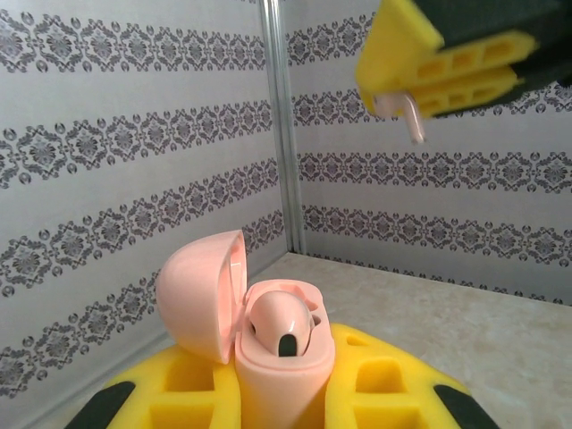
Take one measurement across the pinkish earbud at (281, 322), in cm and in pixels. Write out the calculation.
Real size ~ 1.3 cm
Endpoints: (281, 290), (281, 356)
Apparent size = 356 - 290 = 66 px
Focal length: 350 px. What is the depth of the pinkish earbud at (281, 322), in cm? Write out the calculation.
Distance from the camera = focal length * real size / apparent size = 350 * 1.3 / 66 = 6.9 cm
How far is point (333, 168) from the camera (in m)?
0.82
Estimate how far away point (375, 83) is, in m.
0.15
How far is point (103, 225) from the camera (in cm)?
53.9
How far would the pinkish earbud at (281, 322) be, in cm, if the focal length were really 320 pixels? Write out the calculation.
Distance from the camera = focal length * real size / apparent size = 320 * 1.3 / 66 = 6.3 cm
